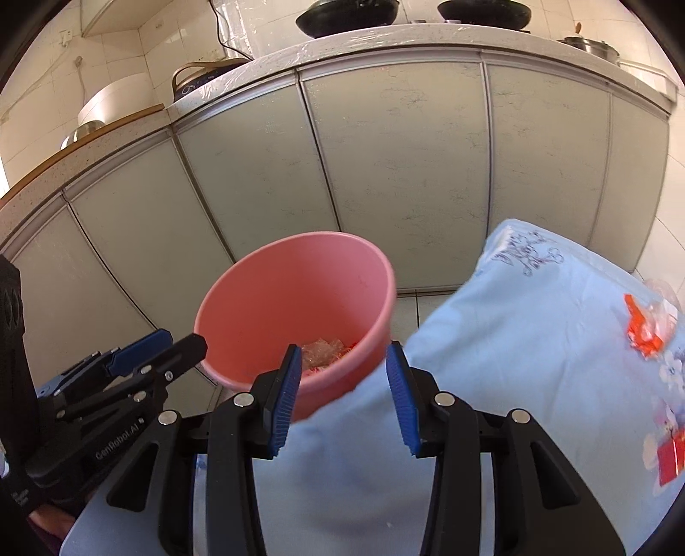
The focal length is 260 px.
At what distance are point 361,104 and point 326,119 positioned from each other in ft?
0.28

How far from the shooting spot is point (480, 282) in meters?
0.21

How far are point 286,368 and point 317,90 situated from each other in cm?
56.0

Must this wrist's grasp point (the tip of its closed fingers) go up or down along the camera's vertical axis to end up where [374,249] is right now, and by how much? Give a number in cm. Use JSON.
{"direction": "up", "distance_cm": 7.2}

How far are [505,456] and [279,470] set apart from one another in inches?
5.63

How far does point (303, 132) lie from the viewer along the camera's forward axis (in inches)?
20.35

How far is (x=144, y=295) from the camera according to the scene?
471 millimetres

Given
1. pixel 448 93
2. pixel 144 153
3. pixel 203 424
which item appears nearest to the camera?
pixel 203 424

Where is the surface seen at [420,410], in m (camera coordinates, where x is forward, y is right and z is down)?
(0.074, 0.024, 0.040)

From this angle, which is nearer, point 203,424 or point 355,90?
point 203,424

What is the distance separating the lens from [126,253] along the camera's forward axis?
1.387 feet

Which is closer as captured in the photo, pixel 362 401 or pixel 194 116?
pixel 362 401

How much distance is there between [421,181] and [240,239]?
1.775ft

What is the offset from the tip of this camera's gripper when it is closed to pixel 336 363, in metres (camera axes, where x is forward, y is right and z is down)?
(0.058, -0.006, 0.023)

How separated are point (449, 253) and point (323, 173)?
1.301 ft

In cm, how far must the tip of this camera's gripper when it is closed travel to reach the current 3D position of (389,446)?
7.7

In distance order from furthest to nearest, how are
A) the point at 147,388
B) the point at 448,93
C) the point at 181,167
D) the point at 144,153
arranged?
the point at 181,167
the point at 144,153
the point at 448,93
the point at 147,388

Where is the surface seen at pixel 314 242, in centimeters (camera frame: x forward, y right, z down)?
(34.1, -3.8, -5.2)

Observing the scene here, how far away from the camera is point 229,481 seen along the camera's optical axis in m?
0.04

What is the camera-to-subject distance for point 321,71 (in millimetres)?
414

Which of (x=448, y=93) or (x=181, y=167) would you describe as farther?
(x=181, y=167)

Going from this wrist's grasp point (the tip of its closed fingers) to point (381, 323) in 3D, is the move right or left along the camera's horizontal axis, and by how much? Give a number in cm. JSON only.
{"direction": "right", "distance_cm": 2.9}

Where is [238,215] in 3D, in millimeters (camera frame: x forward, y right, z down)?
(695, -300, -192)

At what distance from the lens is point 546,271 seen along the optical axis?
7.99 inches

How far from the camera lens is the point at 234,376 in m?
0.27

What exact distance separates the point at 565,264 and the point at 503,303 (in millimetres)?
94

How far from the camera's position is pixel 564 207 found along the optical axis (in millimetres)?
507
